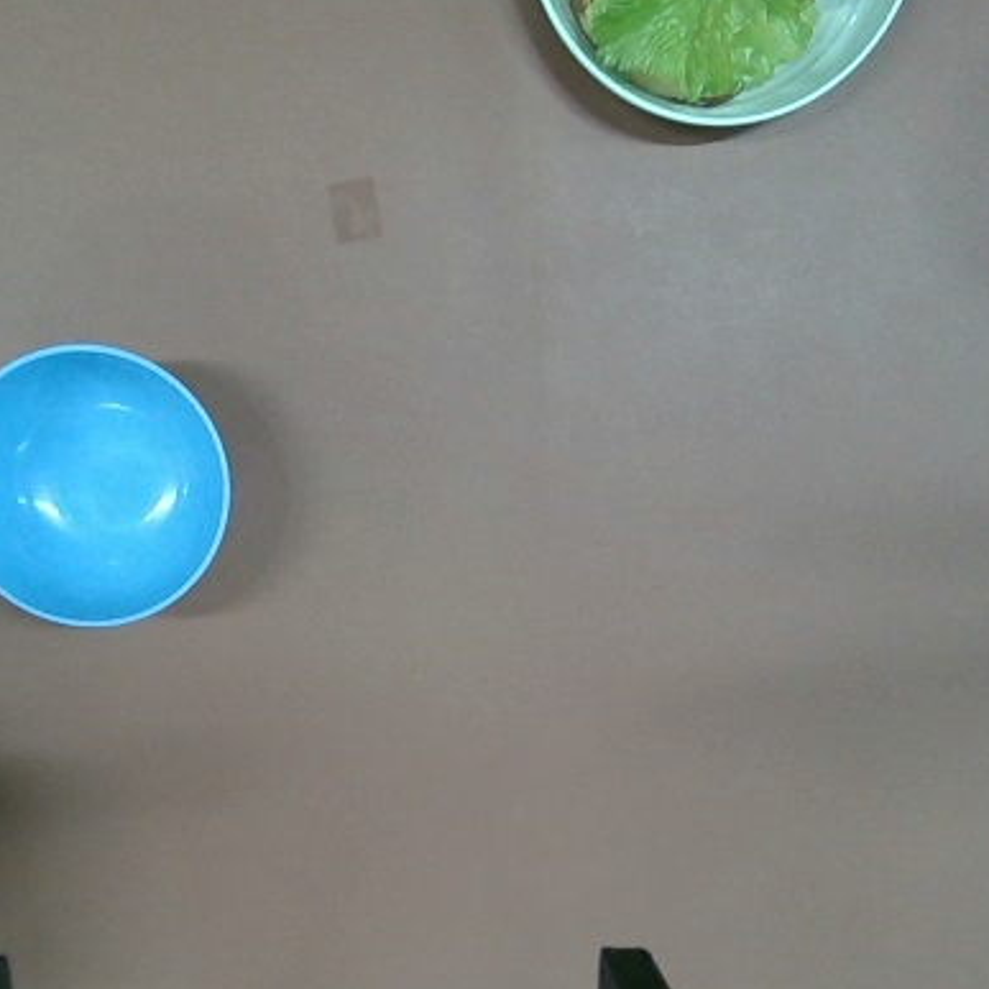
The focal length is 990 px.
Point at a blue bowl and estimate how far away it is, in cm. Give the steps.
Location: (85, 458)
Edges: (86, 346), (86, 624)
Apparent size = 624 - 346 = 278 px
Physical size ≈ 13.5 cm
Depth = focal length × physical size / apparent size = 990 × 13.5 / 278 = 48.1 cm
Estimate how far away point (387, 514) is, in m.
0.536
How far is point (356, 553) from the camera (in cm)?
53.9
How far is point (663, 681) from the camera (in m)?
0.562
